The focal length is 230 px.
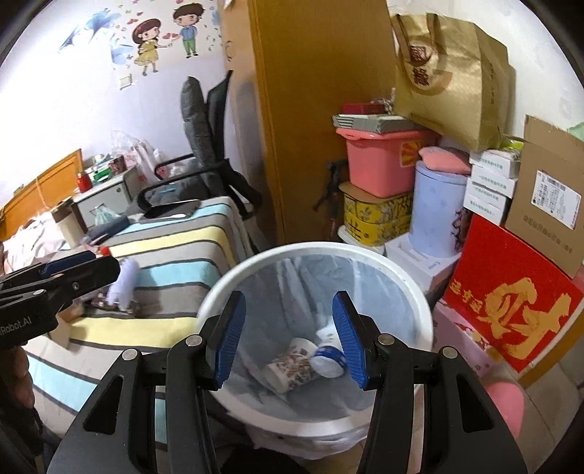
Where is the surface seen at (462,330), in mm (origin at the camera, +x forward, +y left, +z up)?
(466, -513, -261)

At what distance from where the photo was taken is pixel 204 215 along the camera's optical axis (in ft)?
1.45

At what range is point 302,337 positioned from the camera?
339mm

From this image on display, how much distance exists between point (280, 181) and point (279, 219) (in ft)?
0.46

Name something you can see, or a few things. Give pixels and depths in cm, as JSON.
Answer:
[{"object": "patterned paper cup", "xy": [290, 368], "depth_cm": 26.6}, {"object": "white trash bin", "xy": [417, 294], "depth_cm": 20.0}]

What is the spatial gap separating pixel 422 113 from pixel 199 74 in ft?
4.12

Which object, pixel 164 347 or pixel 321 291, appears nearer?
pixel 164 347

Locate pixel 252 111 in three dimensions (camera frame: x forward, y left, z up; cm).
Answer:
(66.8, 11.7, 44.4)

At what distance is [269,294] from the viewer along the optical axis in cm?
30.7

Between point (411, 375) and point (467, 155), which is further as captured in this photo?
point (467, 155)

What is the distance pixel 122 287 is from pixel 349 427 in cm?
26.8

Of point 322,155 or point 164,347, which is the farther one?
point 322,155

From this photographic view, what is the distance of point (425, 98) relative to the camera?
1.174 ft

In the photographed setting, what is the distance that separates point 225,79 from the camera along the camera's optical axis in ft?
1.72

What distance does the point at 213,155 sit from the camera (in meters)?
0.60

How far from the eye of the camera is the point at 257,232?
3.164 ft

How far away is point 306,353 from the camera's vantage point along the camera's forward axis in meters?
0.29

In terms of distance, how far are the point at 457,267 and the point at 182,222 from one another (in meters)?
0.70
